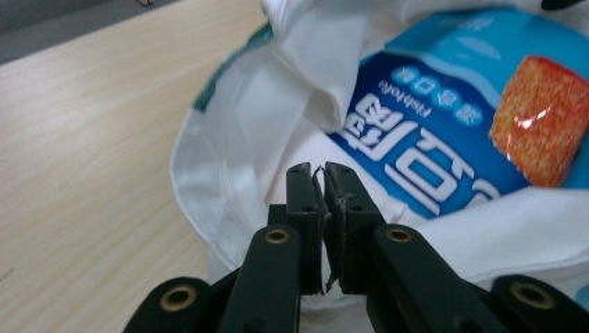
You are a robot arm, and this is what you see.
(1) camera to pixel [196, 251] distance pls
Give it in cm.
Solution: 20.8 centimeters
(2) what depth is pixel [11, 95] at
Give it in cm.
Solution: 27.1 centimeters
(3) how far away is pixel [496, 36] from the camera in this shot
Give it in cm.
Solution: 20.0 centimeters
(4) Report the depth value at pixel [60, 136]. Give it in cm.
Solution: 25.0 centimeters
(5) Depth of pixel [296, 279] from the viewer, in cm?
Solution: 5.7 centimeters
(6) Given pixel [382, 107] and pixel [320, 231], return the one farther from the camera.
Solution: Pixel [382, 107]
